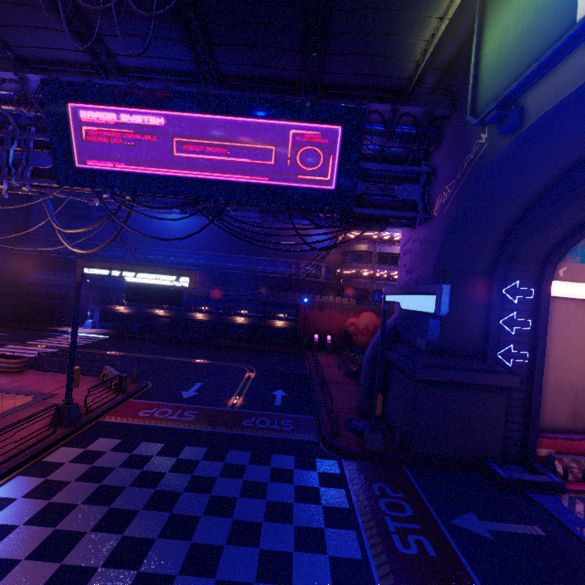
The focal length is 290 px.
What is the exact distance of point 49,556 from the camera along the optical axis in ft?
23.1

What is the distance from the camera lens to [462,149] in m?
11.6

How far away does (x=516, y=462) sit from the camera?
13023 mm

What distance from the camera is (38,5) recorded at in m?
10.1

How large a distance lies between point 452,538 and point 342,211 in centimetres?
1308

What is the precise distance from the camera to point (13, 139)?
14422 millimetres

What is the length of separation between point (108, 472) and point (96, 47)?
635 inches

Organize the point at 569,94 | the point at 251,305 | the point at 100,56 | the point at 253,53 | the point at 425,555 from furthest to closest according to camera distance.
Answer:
the point at 251,305, the point at 100,56, the point at 253,53, the point at 425,555, the point at 569,94

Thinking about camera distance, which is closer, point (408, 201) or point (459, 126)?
point (459, 126)

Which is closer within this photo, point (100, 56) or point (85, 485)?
point (85, 485)

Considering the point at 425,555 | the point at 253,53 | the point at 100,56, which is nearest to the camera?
the point at 425,555

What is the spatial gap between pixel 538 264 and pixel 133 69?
64.1 ft

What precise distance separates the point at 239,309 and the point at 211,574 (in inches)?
1199

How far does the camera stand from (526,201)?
11031 millimetres

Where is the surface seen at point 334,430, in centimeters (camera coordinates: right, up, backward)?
(196, -649, -1380)

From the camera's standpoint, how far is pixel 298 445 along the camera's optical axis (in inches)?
520

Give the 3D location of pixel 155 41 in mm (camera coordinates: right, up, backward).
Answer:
(-5187, 9523, -11102)

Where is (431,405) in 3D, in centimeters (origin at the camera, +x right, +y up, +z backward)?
(607, -491, -1273)

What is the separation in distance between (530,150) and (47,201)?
68.0 feet

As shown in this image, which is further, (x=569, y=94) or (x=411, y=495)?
(x=411, y=495)

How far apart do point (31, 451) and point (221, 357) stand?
17.7 meters

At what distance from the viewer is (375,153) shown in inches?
579

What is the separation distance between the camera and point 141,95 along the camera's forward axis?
41.5ft
